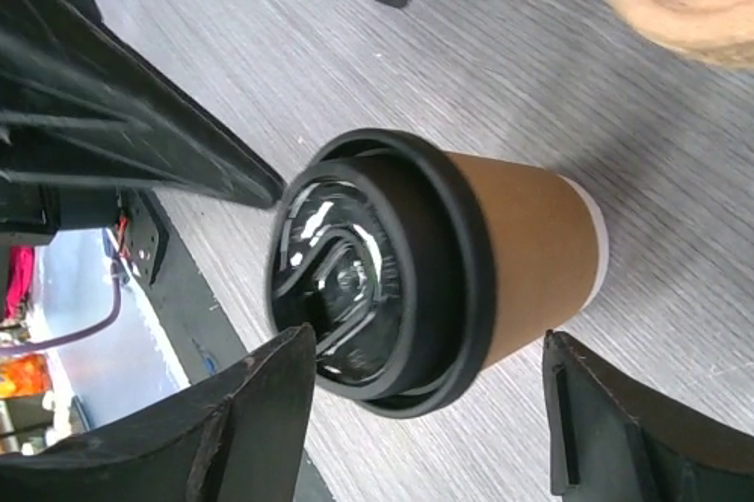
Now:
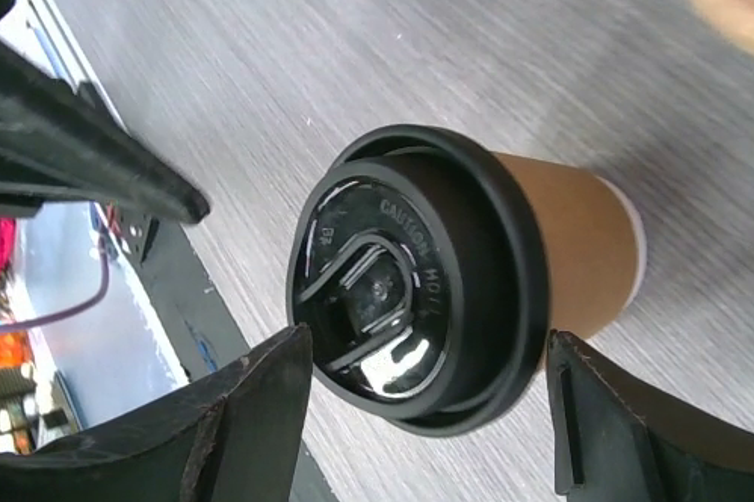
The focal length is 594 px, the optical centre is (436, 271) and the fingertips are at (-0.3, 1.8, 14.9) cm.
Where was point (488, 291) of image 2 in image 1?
[441, 277]
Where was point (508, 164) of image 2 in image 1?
[459, 160]
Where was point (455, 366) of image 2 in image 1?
[410, 347]
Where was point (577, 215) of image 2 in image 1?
[532, 207]
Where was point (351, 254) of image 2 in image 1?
[321, 249]
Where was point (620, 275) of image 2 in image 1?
[580, 264]
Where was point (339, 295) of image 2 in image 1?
[313, 289]
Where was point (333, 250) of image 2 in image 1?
[305, 246]
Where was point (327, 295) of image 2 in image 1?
[302, 290]
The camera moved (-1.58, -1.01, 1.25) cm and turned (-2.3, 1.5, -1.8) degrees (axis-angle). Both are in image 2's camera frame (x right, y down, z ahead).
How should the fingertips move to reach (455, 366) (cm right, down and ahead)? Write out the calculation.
Match in image 1: (410, 347)
Lens distortion: small
With the camera's turn undone = (410, 347) rotated by (2.3, -1.5, 1.8) degrees = (393, 322)
Disparity in x = 393 - 455 = -62 px
Pixels from centre = 393 - 436 = -43 px
Depth = (focal length · move right - pixels from centre · move ahead) / disparity = (594 · (-1.58) - (-43) · 1.25) / (-62) = (-938.52 - (-53.75)) / (-62) = -884.77 / (-62) = 14.3 cm
Right of the camera = (x - centre x) · depth / focal length = (455 - 436) · 14.3 / 594 = 0.5 cm
Down from the camera = (y - centre y) · depth / focal length = (366 - 271) · 14.3 / 594 = 2.3 cm
Offset = (right, down, depth) - fingertips = (0.5, 2.3, 14.3) - (-0.3, 1.8, 14.9) = (0.8, 0.5, -0.6) cm
If I closed now, would that point be between the fingertips? yes
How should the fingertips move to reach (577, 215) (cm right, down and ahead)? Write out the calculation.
Match in image 1: (532, 207)
Lens distortion: small
With the camera's turn undone = (532, 207) rotated by (2.3, -1.5, 1.8) degrees = (519, 186)
Disparity in x = 519 - 577 = -58 px
Pixels from centre = 519 - 436 = 83 px
Depth = (focal length · move right - pixels from centre · move ahead) / disparity = (594 · (-1.58) - 83 · 1.25) / (-58) = (-938.52 - 103.75) / (-58) = -1042.27 / (-58) = 18.0 cm
Right of the camera = (x - centre x) · depth / focal length = (577 - 436) · 18.0 / 594 = 4.3 cm
Down from the camera = (y - centre y) · depth / focal length = (215 - 271) · 18.0 / 594 = -1.7 cm
Offset = (right, down, depth) - fingertips = (4.3, -1.7, 18.0) - (-0.3, 1.8, 14.9) = (4.6, -3.5, 3.1) cm
If I closed now, would that point be between the fingertips? no
